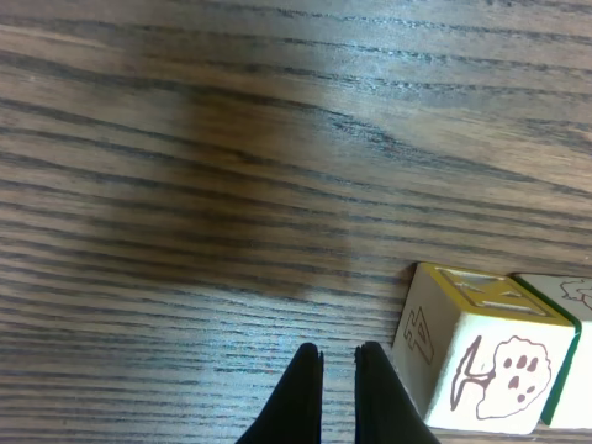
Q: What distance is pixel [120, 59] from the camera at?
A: 3.7 inches
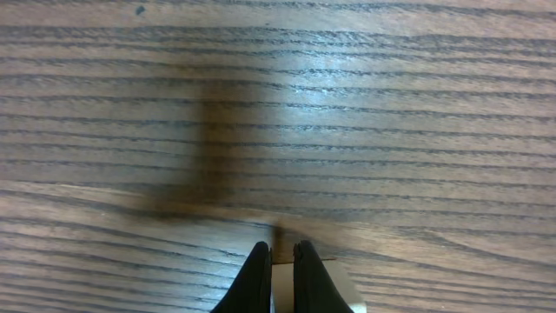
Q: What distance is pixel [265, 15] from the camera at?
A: 4.0 inches
